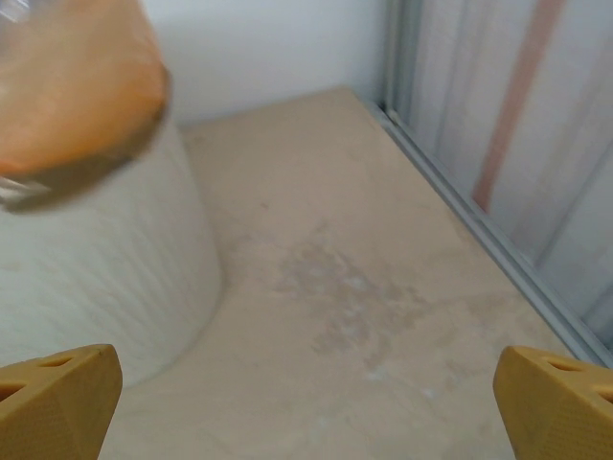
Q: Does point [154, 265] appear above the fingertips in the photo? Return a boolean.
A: True
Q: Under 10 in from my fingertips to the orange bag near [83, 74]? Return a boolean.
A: True
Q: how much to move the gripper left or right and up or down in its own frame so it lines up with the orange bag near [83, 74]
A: Left by 4.0 in, up by 2.3 in
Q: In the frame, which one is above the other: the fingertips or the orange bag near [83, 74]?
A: The orange bag near [83, 74]
